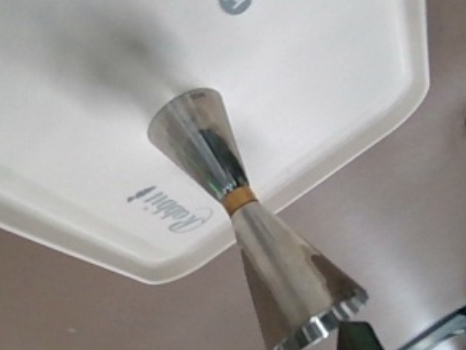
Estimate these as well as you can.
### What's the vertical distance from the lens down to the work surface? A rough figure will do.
16 cm.

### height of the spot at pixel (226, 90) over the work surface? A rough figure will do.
0 cm.

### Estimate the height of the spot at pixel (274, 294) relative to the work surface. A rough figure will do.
10 cm.

